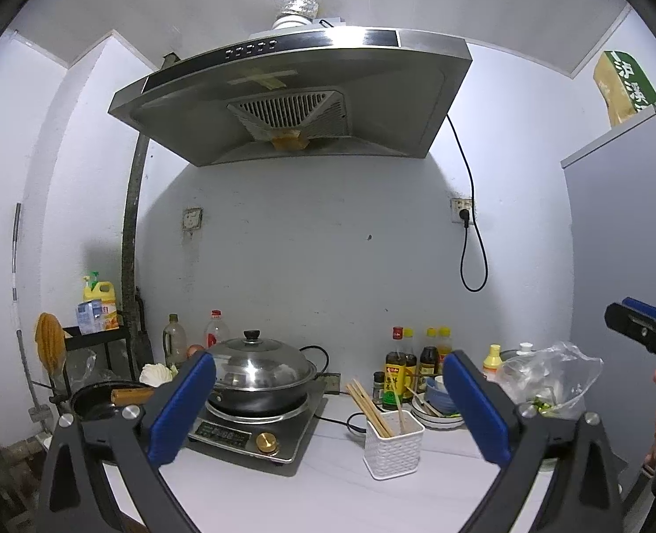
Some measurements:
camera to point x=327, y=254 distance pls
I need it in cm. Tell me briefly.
Approximately 91.0 centimetres.
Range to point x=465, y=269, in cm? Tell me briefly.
The depth is 84.2 centimetres.
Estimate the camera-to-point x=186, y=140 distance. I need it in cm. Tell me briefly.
Roughly 76.2 centimetres.
